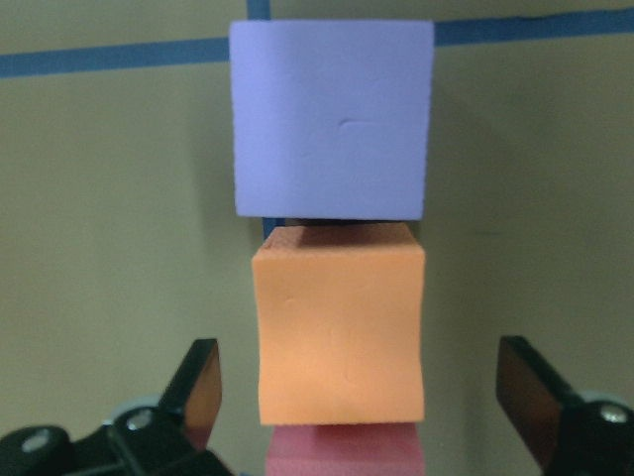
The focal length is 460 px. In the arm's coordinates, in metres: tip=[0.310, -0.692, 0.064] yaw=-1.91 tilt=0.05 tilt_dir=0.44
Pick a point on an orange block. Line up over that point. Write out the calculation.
Orange block: pixel (338, 327)
Spot straight below the gripper: (358, 349)
Gap right in the image ~ -0.006 m
Gap up in the image ~ 0.008 m
Image right, in the arm's axes = (cos(yaw), sin(yaw)) = (cos(-1.91), sin(-1.91)) = (-0.333, -0.943)
Image up, in the arm's axes = (-sin(yaw), cos(yaw)) = (0.943, -0.333)
Move = gap right * image right + gap up * image up = -0.006 * (-0.333, -0.943) + 0.008 * (0.943, -0.333) = (0.010, 0.003) m
Goal = tip + move = (0.310, -0.692) + (0.010, 0.003) = (0.320, -0.689) m
Length of the move = sqrt(0.010**2 + 0.003**2) = 0.010 m
Lined up to begin with (within 0.02 m)? 0.010 < 0.02, so yes
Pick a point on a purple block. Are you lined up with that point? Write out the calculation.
Purple block: pixel (333, 119)
Spot straight below the gripper: (358, 349)
Gap right in the image ~ -0.007 m
Gap up in the image ~ 0.076 m
Image right, in the arm's axes = (cos(yaw), sin(yaw)) = (cos(-1.91), sin(-1.91)) = (-0.333, -0.943)
Image up, in the arm's axes = (-sin(yaw), cos(yaw)) = (0.943, -0.333)
Move = gap right * image right + gap up * image up = -0.007 * (-0.333, -0.943) + 0.076 * (0.943, -0.333) = (0.074, -0.019) m
Goal = tip + move = (0.310, -0.692) + (0.074, -0.019) = (0.384, -0.711) m
Length of the move = sqrt(0.074**2 + (-0.019)**2) = 0.076 m
Lined up (within 0.02 m)? 0.076 >= 0.02, so no
